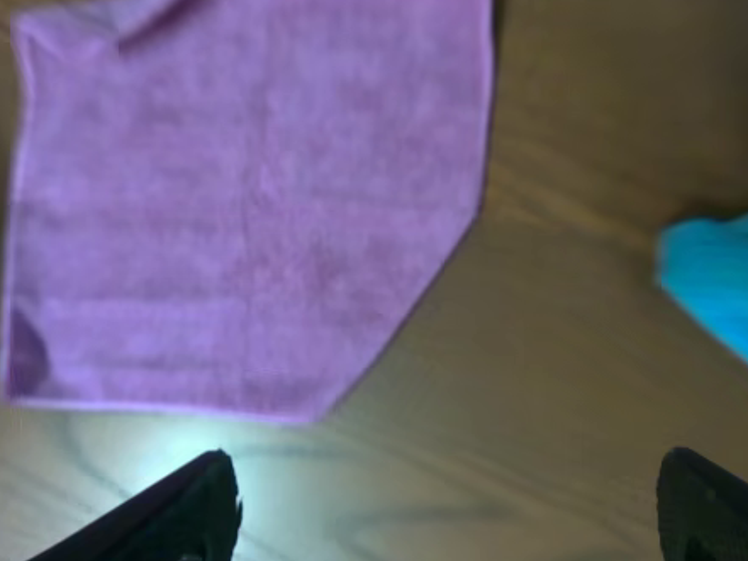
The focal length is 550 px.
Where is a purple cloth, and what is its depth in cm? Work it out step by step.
Position in the image: (250, 156)
Edges: (13, 191), (477, 208)
Size in the image = sqrt((477 - 13)^2 + (208 - 191)^2) = 464 px
Real size: about 30.1 cm
Distance from the camera = focal length * real size / size in the image = 550 * 30.1 / 464 = 35.7 cm
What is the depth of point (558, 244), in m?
0.357
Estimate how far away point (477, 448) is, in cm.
34.9
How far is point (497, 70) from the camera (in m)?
0.363
